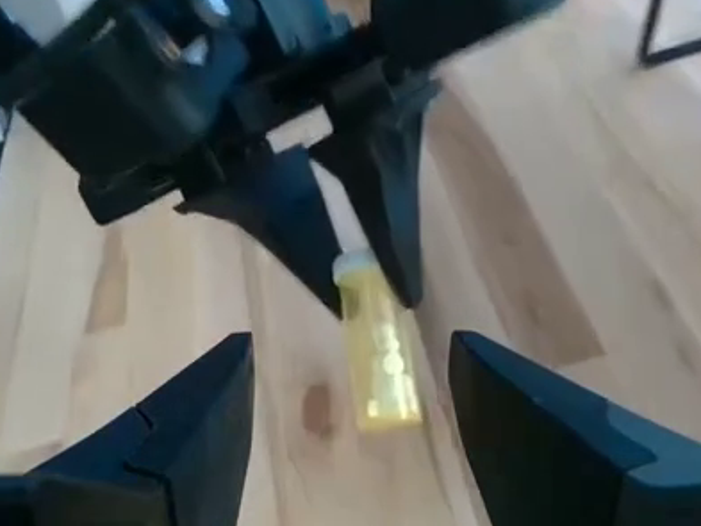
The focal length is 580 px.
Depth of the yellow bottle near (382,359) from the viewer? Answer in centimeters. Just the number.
24.1

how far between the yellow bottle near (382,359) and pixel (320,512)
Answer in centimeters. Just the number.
10.0

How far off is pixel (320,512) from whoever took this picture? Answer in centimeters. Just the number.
28.8

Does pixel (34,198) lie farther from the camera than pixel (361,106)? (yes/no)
Yes.

